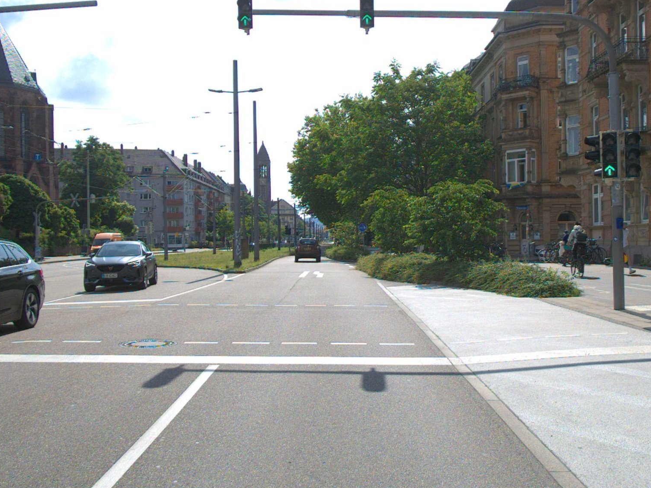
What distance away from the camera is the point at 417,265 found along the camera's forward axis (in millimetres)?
24889

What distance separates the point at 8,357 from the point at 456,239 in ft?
52.6

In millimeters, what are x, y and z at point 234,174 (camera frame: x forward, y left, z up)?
(34501, 4453, 3267)

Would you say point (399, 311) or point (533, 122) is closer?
point (399, 311)

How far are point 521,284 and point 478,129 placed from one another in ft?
120

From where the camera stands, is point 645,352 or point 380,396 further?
point 645,352

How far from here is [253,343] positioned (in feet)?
32.8

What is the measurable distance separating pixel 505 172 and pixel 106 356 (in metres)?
45.2

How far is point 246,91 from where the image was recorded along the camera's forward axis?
34522mm

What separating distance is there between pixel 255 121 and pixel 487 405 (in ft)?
130

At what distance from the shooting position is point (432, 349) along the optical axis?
30.5 ft

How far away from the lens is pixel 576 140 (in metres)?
38.0

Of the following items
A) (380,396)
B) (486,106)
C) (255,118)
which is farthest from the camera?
(486,106)

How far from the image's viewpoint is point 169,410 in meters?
6.10

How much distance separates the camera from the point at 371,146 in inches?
2140

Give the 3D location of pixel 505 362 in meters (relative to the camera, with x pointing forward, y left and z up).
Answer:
(8.13, -2.13, -1.34)

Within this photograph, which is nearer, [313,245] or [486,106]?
[313,245]

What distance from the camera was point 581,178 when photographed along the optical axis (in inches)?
1425

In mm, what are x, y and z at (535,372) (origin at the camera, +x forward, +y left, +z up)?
(7592, -2322, -1355)

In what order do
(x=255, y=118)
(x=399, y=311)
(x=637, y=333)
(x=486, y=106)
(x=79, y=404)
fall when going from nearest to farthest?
(x=79, y=404), (x=637, y=333), (x=399, y=311), (x=255, y=118), (x=486, y=106)

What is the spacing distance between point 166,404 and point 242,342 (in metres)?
3.66

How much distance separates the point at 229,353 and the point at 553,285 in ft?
32.5

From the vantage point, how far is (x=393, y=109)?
173 ft
